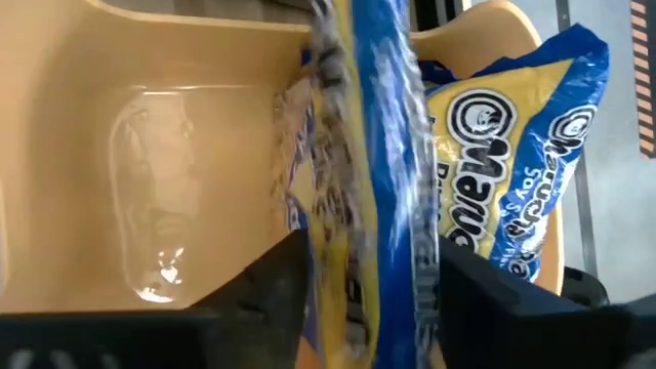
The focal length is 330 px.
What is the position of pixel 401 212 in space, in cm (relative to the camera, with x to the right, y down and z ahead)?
(1.4, 0.6, 7.2)

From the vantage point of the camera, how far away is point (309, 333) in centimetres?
9.6

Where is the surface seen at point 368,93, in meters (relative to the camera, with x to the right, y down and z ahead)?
(0.007, -0.020, 0.074)

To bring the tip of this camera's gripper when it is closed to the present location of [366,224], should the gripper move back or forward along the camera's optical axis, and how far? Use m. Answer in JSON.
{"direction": "back", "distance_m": 0.035}

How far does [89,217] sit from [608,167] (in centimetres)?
193.1

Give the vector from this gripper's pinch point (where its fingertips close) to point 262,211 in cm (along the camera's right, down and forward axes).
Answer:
(-5.0, -0.4, 7.1)

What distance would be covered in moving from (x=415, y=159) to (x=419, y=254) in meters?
0.02

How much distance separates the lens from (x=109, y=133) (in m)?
0.16

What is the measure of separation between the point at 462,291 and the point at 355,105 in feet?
0.16

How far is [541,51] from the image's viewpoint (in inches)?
4.23

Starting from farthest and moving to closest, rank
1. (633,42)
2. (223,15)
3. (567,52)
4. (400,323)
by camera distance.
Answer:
1. (633,42)
2. (223,15)
3. (567,52)
4. (400,323)

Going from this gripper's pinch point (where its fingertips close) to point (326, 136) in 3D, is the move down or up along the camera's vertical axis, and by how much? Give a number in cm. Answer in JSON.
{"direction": "up", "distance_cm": 3.1}

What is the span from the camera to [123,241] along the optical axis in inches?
6.27

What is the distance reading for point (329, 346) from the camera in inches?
3.47

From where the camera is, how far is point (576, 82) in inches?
4.09

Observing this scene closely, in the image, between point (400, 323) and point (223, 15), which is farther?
point (223, 15)

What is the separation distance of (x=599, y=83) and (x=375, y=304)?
0.10m

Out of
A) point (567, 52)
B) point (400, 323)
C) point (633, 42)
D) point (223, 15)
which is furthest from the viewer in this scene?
point (633, 42)

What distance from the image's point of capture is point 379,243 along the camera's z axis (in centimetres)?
7.3

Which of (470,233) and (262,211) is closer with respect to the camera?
(470,233)

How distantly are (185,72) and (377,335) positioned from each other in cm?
14.8

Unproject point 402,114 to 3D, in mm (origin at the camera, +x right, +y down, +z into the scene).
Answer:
(15, -15, 73)

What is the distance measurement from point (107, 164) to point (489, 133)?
16.6 centimetres

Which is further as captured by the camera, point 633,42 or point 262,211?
point 633,42

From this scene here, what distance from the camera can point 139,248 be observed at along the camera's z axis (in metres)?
0.16

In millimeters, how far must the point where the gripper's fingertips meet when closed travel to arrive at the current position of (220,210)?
95

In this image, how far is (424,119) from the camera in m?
0.07
